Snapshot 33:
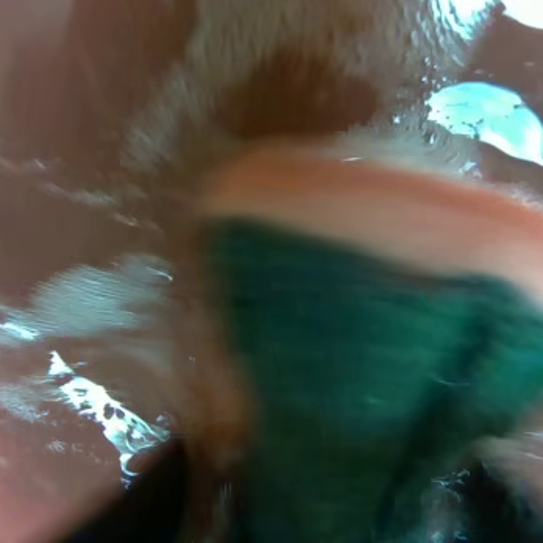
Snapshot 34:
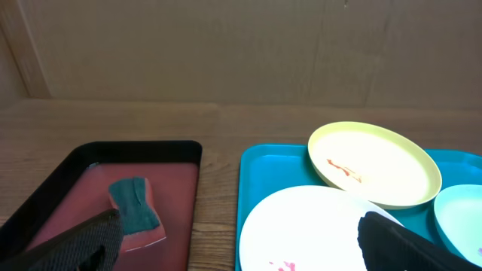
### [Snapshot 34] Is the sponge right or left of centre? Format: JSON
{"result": "left"}

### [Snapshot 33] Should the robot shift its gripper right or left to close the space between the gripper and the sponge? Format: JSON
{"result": "right"}

